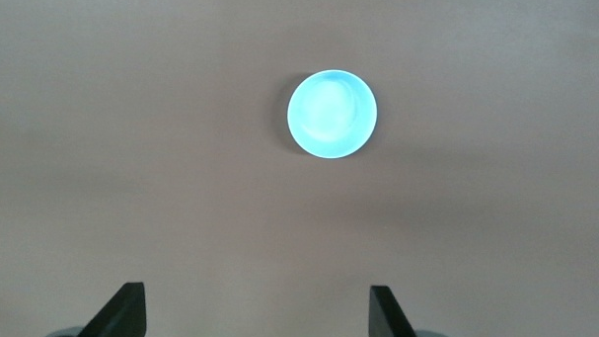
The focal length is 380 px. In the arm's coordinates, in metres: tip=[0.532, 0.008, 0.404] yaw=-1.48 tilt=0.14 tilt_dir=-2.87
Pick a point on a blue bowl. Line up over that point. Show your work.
Blue bowl: at (333, 109)
Going straight down, the gripper lands at: (268, 126)
Gap right in the image ~ 0.094 m
Gap up in the image ~ 0.026 m
Image right, in the arm's axes = (cos(yaw), sin(yaw)) = (cos(-1.48), sin(-1.48)) = (0.091, -0.996)
Image up, in the arm's axes = (-sin(yaw), cos(yaw)) = (0.996, 0.091)
Move = gap right * image right + gap up * image up = 0.094 * (0.091, -0.996) + 0.026 * (0.996, 0.091) = (0.034, -0.091) m
Goal = tip + move = (0.532, 0.008) + (0.034, -0.091) = (0.566, -0.083) m
Length of the move = sqrt(0.034**2 + (-0.091)**2) = 0.097 m
Lined up before moving (within 0.02 m)? 0.097 >= 0.02, so no
